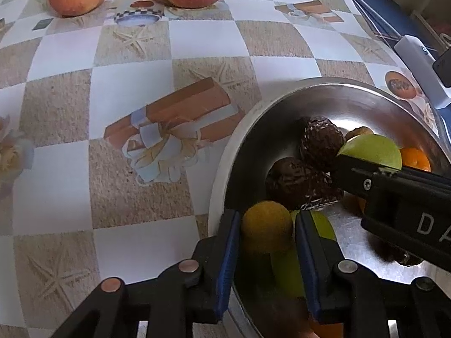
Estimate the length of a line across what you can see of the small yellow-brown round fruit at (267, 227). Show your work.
Real span: about 2.5 cm
Endpoints: (267, 200), (267, 253)
Span in the image = 253 - 200 = 53 px
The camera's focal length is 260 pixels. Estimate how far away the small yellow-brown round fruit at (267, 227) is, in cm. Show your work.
Distance from the camera = focal length * real span / span in the image = 260 * 2.5 / 53 = 12.3 cm
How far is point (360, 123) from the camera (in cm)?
21.9
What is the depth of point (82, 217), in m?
0.13
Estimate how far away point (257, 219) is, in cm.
11.6
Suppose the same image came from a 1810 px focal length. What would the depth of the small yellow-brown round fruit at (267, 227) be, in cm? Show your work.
Distance from the camera = focal length * real span / span in the image = 1810 * 2.5 / 53 = 85.4 cm
